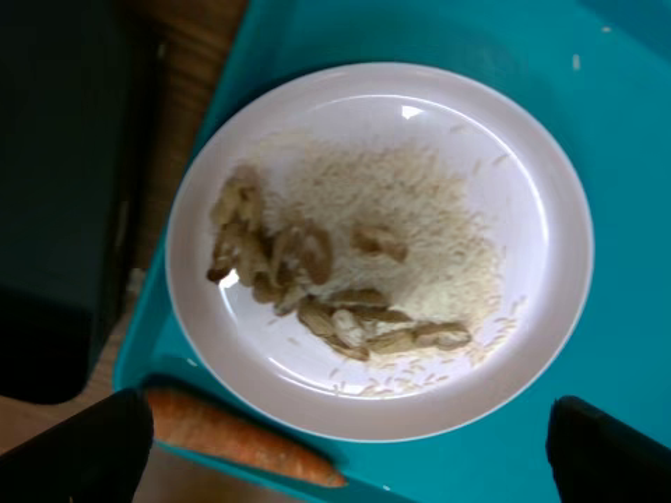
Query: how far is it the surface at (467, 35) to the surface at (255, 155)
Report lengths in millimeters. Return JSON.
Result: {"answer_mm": 98}
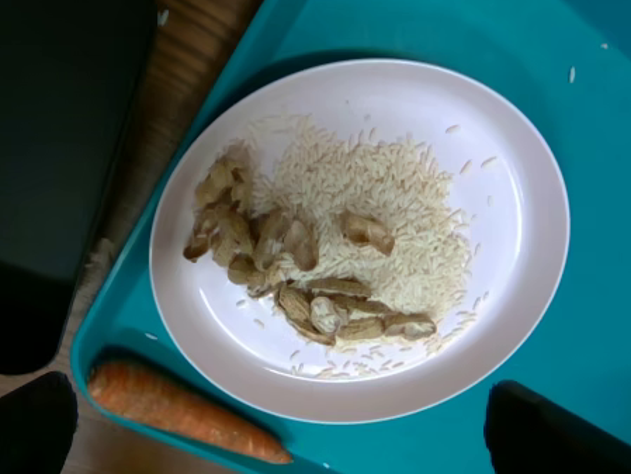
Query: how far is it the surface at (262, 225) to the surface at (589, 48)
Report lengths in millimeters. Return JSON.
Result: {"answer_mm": 153}
